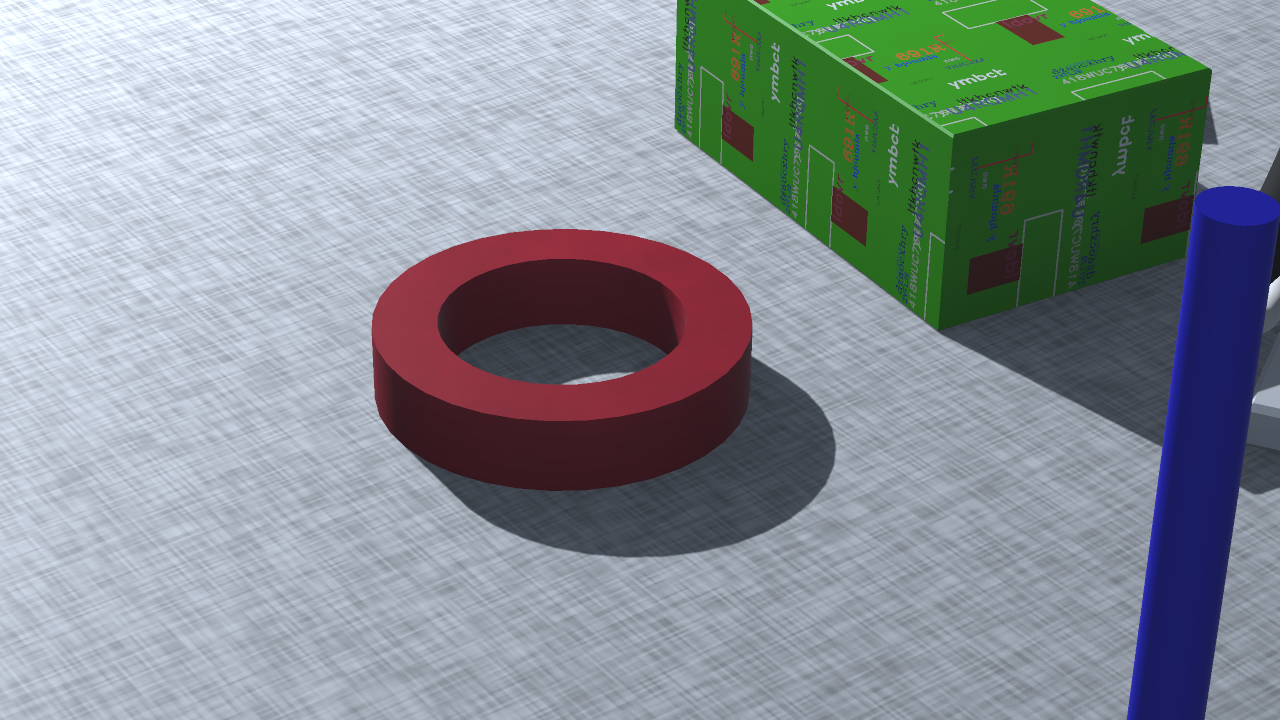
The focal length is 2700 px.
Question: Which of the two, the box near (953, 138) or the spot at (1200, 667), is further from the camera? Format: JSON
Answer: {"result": "box near (953, 138)"}

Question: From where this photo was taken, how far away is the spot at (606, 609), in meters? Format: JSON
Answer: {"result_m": 0.736}

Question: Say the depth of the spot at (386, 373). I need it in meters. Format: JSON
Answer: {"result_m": 0.801}

